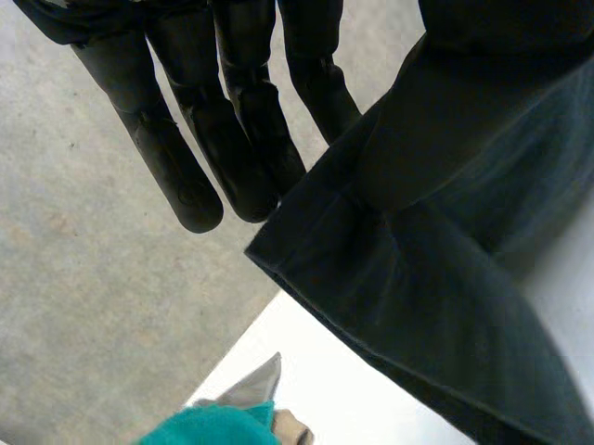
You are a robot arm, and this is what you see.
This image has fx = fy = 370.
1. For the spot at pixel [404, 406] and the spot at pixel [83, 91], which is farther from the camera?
spot at pixel [83, 91]
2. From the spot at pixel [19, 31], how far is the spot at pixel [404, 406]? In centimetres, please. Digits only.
79.9
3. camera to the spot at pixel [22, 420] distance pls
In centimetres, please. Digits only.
63.0
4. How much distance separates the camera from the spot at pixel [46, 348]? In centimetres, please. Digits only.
63.9
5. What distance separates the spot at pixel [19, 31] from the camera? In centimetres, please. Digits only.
59.9
